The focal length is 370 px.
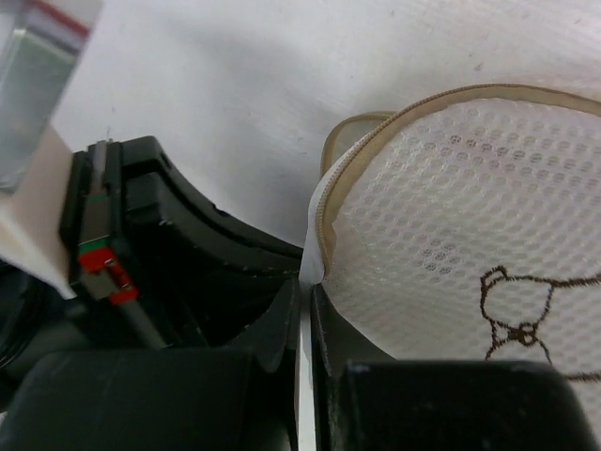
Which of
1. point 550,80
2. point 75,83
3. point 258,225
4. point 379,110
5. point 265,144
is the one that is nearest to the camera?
point 550,80

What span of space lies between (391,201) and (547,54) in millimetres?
79

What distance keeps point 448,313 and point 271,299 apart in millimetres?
74

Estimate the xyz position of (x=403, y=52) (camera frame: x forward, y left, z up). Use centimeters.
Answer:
(16.4, -4.2, 8.0)

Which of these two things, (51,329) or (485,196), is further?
(485,196)

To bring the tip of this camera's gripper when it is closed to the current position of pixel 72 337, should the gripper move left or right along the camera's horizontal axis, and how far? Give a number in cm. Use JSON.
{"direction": "left", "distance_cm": 7.2}

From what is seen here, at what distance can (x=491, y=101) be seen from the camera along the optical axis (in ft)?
0.45

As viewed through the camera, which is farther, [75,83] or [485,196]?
[75,83]

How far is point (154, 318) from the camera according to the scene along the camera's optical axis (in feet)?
0.37

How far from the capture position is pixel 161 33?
0.24m

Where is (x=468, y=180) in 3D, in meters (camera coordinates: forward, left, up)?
(0.142, -0.062, 0.020)

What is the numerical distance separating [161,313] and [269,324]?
0.125 feet

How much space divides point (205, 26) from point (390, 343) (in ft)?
0.67

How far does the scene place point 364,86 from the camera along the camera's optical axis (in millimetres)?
178

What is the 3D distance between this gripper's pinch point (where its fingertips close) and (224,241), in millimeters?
35

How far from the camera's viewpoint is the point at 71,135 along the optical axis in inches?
13.38

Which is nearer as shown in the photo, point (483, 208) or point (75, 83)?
point (483, 208)

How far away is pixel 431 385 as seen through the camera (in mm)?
32

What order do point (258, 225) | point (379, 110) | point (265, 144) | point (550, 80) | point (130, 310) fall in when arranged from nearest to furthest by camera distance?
point (130, 310) → point (550, 80) → point (379, 110) → point (265, 144) → point (258, 225)

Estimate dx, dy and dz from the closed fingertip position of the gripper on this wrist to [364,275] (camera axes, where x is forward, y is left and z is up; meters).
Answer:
(0.007, -0.025, -0.001)

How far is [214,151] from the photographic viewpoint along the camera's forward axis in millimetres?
247

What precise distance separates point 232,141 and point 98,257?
155mm

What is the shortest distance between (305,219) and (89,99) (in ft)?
0.74

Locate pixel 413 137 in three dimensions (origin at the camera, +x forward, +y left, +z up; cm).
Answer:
(14.1, -4.1, 3.6)

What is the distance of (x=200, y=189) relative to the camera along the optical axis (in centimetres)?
26.5

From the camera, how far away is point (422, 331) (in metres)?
0.15

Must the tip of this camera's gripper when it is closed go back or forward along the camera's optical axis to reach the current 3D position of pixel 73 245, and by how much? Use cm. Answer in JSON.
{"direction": "back", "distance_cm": 5.0}
